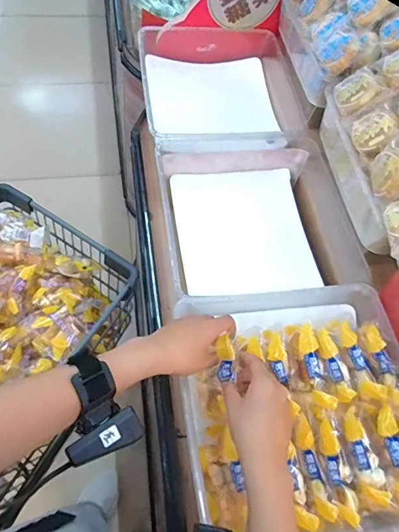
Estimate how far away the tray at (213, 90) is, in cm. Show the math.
Edge pixels: (144, 97), (299, 97)
Real size ≈ 33.1 cm
Size in pixels = 299 − 144 = 155 px
Focal length ≈ 410 px
Depth = focal length × real size / size in pixels = 410 × 33.1 / 155 = 87.6 cm
